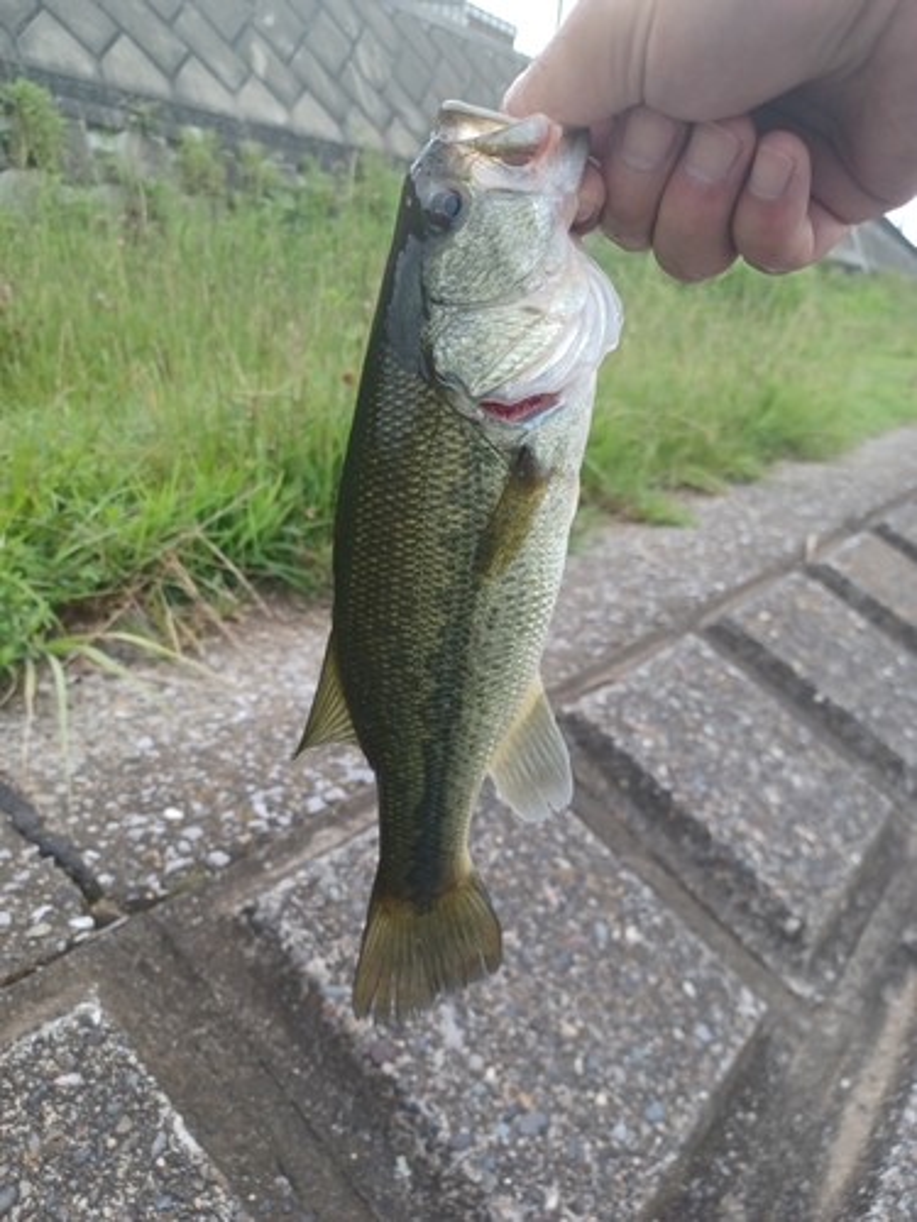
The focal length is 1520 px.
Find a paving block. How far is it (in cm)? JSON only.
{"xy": [734, 800], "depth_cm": 141.1}
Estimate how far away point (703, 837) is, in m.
1.357
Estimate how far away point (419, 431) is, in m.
0.966
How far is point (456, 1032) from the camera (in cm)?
110.6
